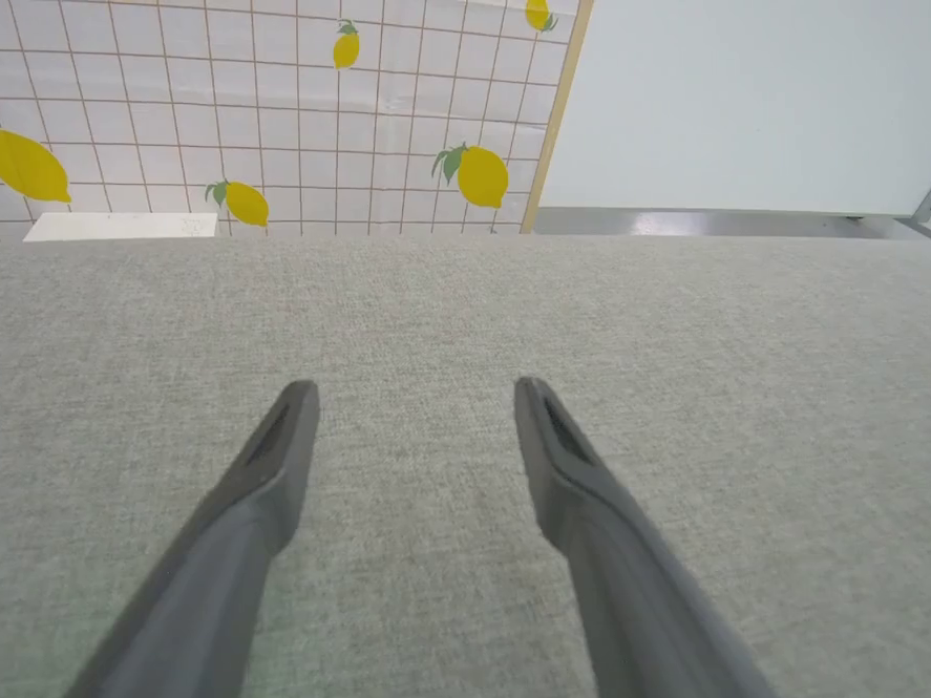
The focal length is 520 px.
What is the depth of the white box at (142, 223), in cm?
64.0
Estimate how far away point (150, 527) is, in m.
0.118
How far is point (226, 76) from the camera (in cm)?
61.2
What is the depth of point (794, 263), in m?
0.264
